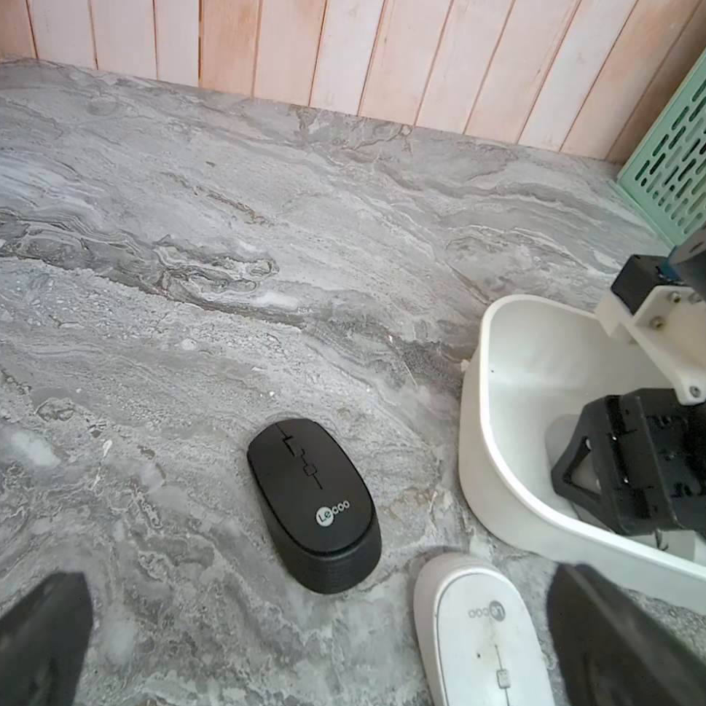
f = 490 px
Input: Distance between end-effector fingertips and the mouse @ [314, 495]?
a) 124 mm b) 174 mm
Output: b
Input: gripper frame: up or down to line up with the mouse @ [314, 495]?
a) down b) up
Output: a
